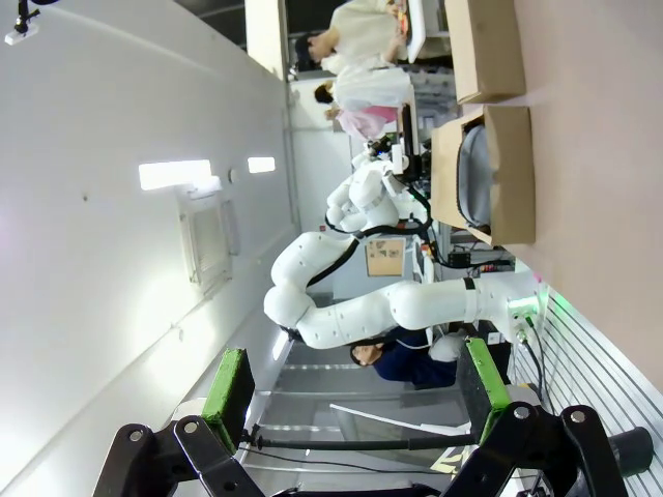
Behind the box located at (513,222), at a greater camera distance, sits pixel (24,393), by fifty-eight centimetres.
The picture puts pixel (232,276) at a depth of three hundred fifty-six centimetres.
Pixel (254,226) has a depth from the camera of four hundred twenty-one centimetres.
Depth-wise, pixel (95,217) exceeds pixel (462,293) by eighty-nine centimetres.
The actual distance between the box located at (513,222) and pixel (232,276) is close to three hundred twenty-three centimetres.
